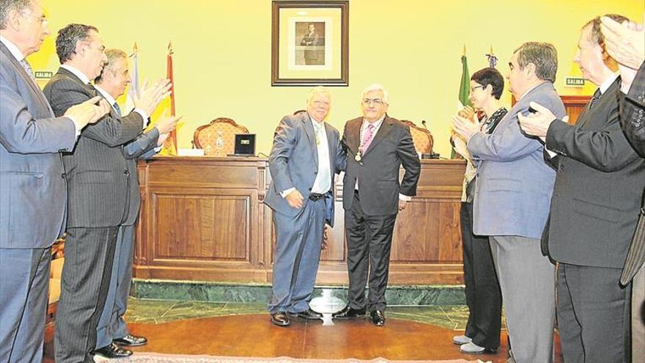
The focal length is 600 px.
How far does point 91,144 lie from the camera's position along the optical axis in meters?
2.76

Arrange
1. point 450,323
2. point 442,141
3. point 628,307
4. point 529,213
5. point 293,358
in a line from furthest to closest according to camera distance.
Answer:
1. point 442,141
2. point 450,323
3. point 293,358
4. point 529,213
5. point 628,307

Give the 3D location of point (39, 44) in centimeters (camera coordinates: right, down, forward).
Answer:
(-108, -52, 229)

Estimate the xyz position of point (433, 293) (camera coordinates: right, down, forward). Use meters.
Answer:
(0.83, 0.84, 4.52)

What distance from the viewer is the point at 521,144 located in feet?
8.27

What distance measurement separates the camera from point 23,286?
207cm

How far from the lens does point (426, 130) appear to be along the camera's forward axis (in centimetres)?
567

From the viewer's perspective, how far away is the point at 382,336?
365 cm

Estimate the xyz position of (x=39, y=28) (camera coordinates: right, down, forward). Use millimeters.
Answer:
(-1053, -568, 2246)

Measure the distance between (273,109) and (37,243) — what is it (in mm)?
4217

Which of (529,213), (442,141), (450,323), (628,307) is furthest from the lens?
(442,141)

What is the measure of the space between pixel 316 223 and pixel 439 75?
2.76 metres

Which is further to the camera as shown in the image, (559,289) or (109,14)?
(109,14)

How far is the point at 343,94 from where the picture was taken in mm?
6129

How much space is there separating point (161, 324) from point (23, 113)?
7.12 feet

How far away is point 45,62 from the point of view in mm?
6316

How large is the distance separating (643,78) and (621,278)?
0.65 m

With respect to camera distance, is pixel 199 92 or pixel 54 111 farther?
pixel 199 92

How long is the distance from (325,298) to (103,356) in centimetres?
185

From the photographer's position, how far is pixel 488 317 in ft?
10.7

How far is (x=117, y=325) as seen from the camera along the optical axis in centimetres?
329

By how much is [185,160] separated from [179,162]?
52 mm

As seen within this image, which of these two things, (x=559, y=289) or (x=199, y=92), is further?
(x=199, y=92)
